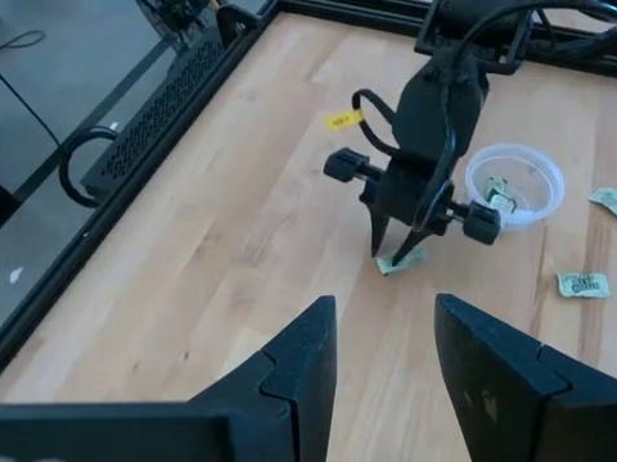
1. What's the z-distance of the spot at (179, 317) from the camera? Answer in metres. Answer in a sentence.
The spot at (179, 317) appears at a camera distance of 0.451 metres.
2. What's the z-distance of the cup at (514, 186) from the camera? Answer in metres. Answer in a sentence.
The cup at (514, 186) appears at a camera distance of 0.483 metres.
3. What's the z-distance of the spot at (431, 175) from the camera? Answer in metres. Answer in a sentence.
The spot at (431, 175) appears at a camera distance of 0.326 metres.
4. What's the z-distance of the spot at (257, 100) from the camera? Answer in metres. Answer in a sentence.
The spot at (257, 100) appears at a camera distance of 0.615 metres.
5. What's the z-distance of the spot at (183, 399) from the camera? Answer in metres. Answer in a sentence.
The spot at (183, 399) appears at a camera distance of 0.408 metres.
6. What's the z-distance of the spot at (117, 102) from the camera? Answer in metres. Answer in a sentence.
The spot at (117, 102) appears at a camera distance of 1.789 metres.
